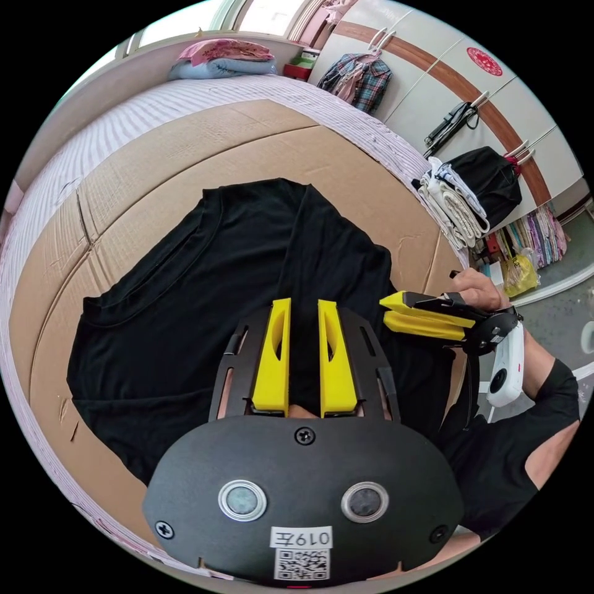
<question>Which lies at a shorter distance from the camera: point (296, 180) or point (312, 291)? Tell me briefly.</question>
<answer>Point (312, 291), by the look of it.</answer>
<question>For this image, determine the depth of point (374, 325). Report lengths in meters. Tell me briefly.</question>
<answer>0.314 m.</answer>
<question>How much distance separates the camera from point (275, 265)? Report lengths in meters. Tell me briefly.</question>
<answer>Depth: 0.303 m.</answer>
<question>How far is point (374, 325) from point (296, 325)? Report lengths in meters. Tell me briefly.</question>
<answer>~0.152 m</answer>
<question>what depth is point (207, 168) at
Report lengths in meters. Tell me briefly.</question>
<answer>Its depth is about 0.323 m.</answer>
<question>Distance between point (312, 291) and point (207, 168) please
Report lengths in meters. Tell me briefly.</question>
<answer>About 0.401 m apart.</answer>
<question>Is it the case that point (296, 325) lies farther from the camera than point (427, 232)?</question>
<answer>no</answer>
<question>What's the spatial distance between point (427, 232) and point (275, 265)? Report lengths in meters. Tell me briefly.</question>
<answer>It comes to 0.597 m.</answer>
